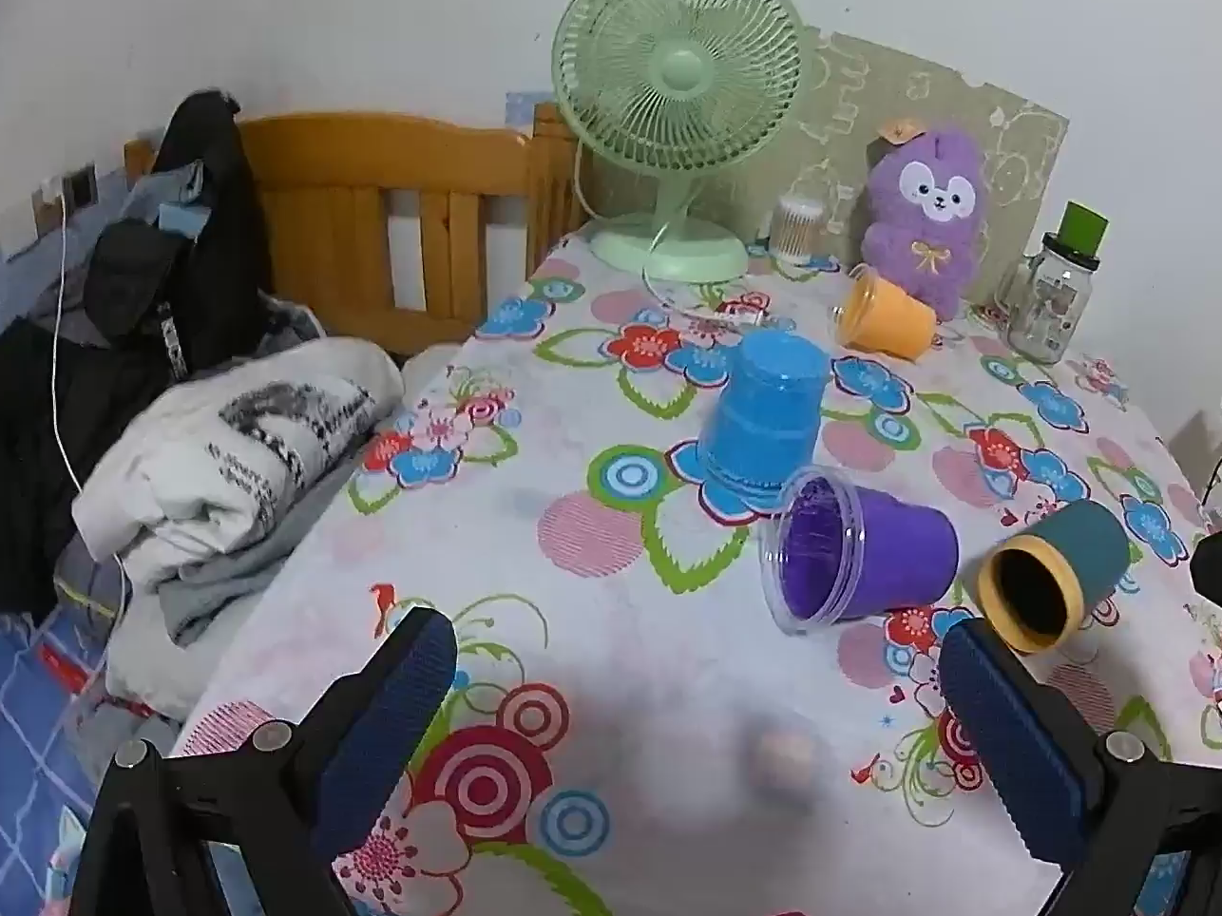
the blue cup @ (764, 423)_width (cm)	6
the blue cup @ (764, 423) span (cm)	10
